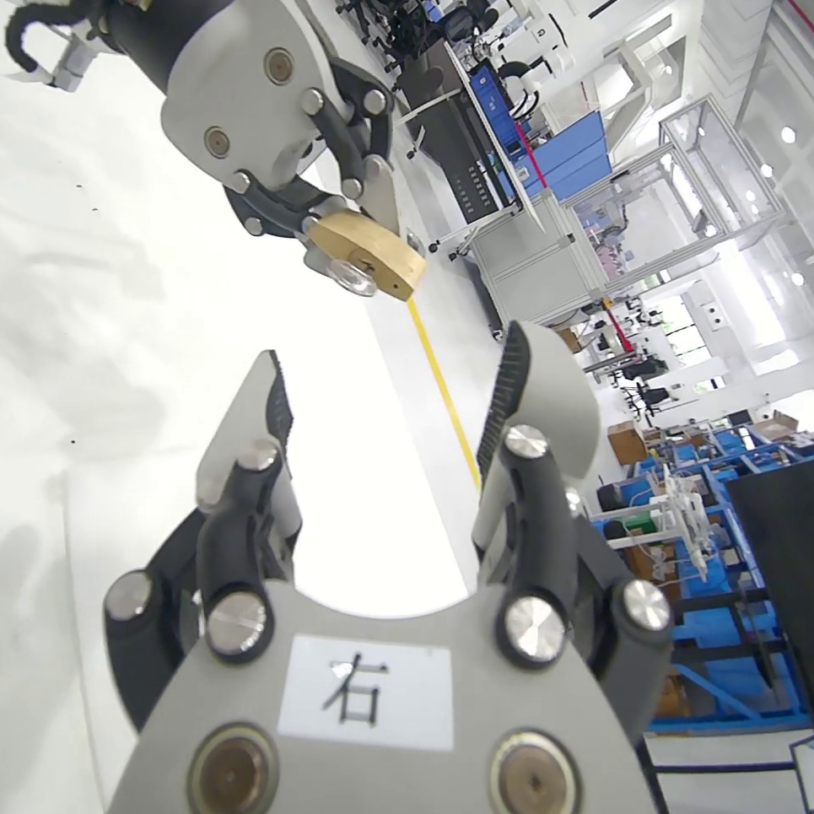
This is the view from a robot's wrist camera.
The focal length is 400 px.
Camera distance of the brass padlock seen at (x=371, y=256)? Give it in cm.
16.6 centimetres
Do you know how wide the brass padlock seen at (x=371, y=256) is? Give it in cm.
2.1 centimetres
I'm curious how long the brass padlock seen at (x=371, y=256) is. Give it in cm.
5.0 centimetres
